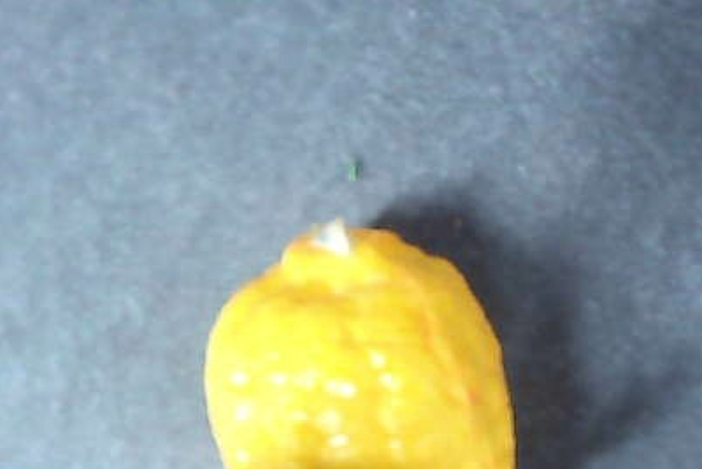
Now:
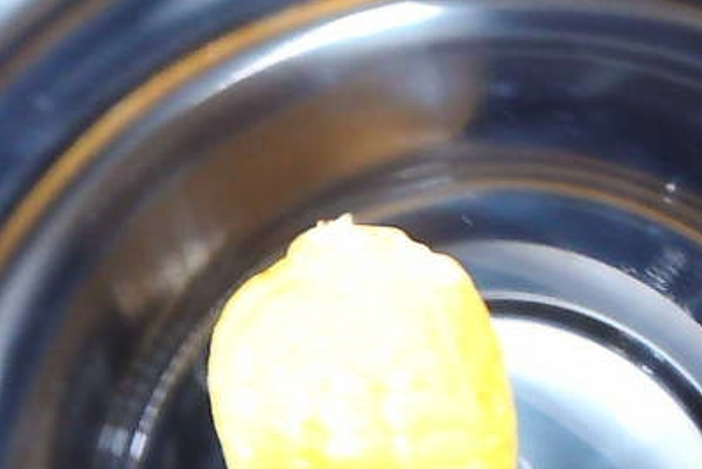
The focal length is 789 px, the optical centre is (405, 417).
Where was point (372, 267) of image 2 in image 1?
moved
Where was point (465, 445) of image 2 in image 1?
moved
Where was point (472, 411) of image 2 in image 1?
moved
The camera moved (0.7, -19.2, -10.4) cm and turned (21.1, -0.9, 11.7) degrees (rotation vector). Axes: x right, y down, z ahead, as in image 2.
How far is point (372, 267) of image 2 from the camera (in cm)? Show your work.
Same point in image 1: it moved, so can't triangulate
Depth by eye ≈ 9.8 cm
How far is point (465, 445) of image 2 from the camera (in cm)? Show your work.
Same point in image 1: it moved, so can't triangulate
Depth by eye ≈ 9.7 cm
